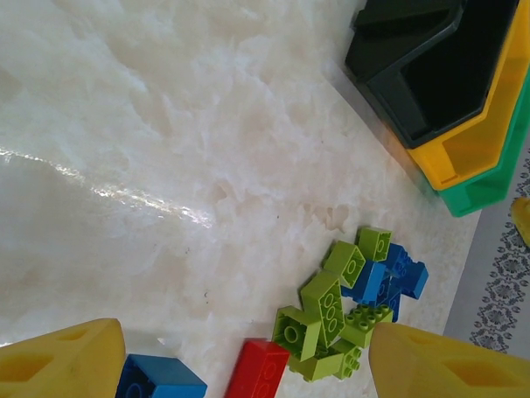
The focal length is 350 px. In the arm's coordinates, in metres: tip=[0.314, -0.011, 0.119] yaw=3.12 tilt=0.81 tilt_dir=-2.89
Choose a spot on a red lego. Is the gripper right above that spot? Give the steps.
Red lego: at (262, 360)
Where the gripper would land: (91, 244)
Gap right in the image ≈ 0.103 m
Gap up in the image ≈ -0.111 m
Image right, in the arm's axes = (cos(yaw), sin(yaw)) = (cos(3.12), sin(3.12)) = (-1.000, 0.022)
Image up, in the arm's axes = (-sin(yaw), cos(yaw)) = (-0.022, -1.000)
Move = gap right · image right + gap up · image up = 0.103 · (-1.000, 0.022) + (-0.111) · (-0.022, -1.000) = (-0.101, 0.113) m
Target = tip + move = (0.314, -0.011) + (-0.101, 0.113) = (0.213, 0.102) m
Distance to move = √((-0.101)² + 0.113²) = 0.152 m
Lined up (within 0.02 m)? 0.152 ≥ 0.02, so no
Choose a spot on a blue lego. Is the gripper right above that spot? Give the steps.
Blue lego: at (364, 292)
Where the gripper would land: (91, 244)
Gap right in the image ≈ 0.232 m
Gap up in the image ≈ -0.099 m
Image right, in the arm's axes = (cos(yaw), sin(yaw)) = (cos(3.12), sin(3.12)) = (-1.000, 0.022)
Image up, in the arm's axes = (-sin(yaw), cos(yaw)) = (-0.022, -1.000)
Move = gap right · image right + gap up · image up = 0.232 · (-1.000, 0.022) + (-0.099) · (-0.022, -1.000) = (-0.230, 0.104) m
Target = tip + move = (0.314, -0.011) + (-0.230, 0.104) = (0.084, 0.093) m
Distance to move = √((-0.230)² + 0.104²) = 0.252 m
Lined up (within 0.02 m)? 0.252 ≥ 0.02, so no
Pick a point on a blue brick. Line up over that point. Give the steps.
Blue brick: at (412, 283)
Where the gripper would land: (91, 244)
Gap right in the image ≈ 0.373 m
Gap up in the image ≈ -0.139 m
Image right, in the arm's axes = (cos(yaw), sin(yaw)) = (cos(3.12), sin(3.12)) = (-1.000, 0.022)
Image up, in the arm's axes = (-sin(yaw), cos(yaw)) = (-0.022, -1.000)
Move = gap right · image right + gap up · image up = 0.373 · (-1.000, 0.022) + (-0.139) · (-0.022, -1.000) = (-0.370, 0.147) m
Target = tip + move = (0.314, -0.011) + (-0.370, 0.147) = (-0.056, 0.136) m
Distance to move = √((-0.370)² + 0.147²) = 0.398 m
Lined up before moving (within 0.02 m)? 0.398 ≥ 0.02, so no
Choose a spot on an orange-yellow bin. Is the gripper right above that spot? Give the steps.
Orange-yellow bin: at (469, 149)
Where the gripper would land: (91, 244)
Gap right in the image ≈ 0.418 m
Gap up in the image ≈ 0.028 m
Image right, in the arm's axes = (cos(yaw), sin(yaw)) = (cos(3.12), sin(3.12)) = (-1.000, 0.022)
Image up, in the arm's axes = (-sin(yaw), cos(yaw)) = (-0.022, -1.000)
Move = gap right · image right + gap up · image up = 0.418 · (-1.000, 0.022) + 0.028 · (-0.022, -1.000) = (-0.419, -0.019) m
Target = tip + move = (0.314, -0.011) + (-0.419, -0.019) = (-0.105, -0.030) m
Distance to move = √((-0.419)² + (-0.019)²) = 0.419 m
Lined up (within 0.02 m)? 0.419 ≥ 0.02, so no
